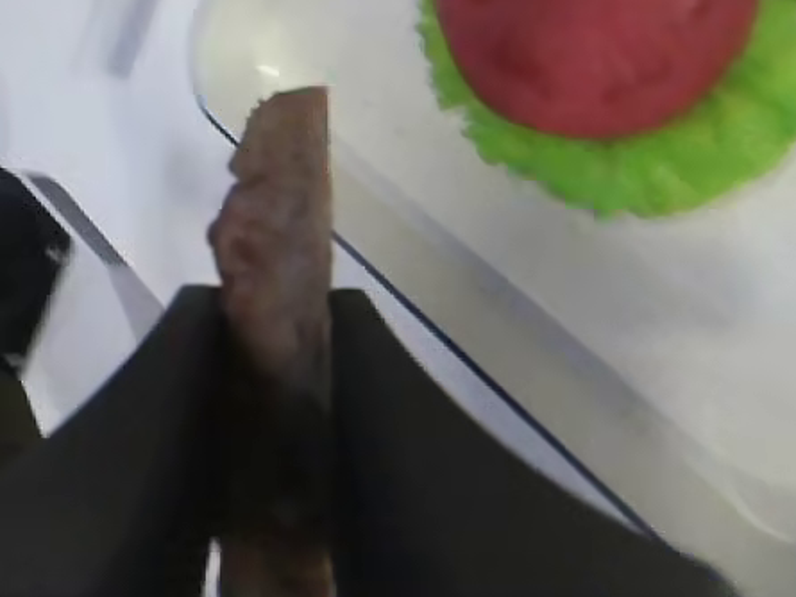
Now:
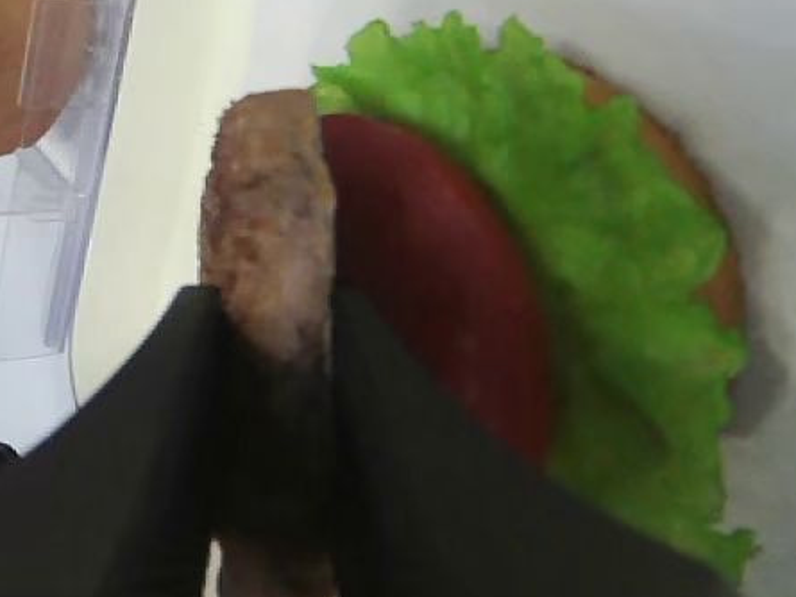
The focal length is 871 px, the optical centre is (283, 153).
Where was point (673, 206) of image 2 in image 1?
out of view
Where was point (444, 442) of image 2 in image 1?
on the gripper
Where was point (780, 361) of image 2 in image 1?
out of view
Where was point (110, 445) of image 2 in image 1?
on the gripper
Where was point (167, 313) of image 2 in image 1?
on the gripper
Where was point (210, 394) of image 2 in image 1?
on the gripper
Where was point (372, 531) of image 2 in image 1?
on the gripper
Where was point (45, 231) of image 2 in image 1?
out of view
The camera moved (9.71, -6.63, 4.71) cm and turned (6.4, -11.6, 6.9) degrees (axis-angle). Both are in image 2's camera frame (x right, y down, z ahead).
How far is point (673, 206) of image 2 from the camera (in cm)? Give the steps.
In image 1: out of view, so can't triangulate
Depth ≈ 12.2 cm
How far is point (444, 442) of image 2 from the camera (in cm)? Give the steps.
In image 1: it moves with the camera, so can't triangulate
Depth ≈ 7.9 cm
